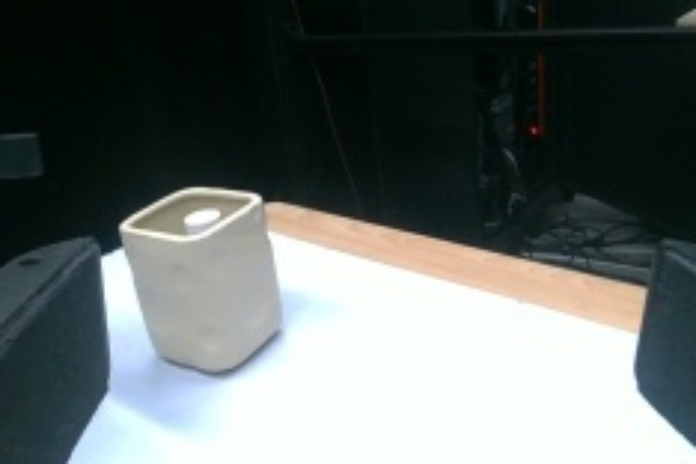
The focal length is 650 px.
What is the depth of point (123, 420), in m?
0.412
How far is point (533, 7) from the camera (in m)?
2.031
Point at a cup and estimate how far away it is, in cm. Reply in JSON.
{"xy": [206, 281], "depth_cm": 41.6}
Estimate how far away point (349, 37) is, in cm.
143.9
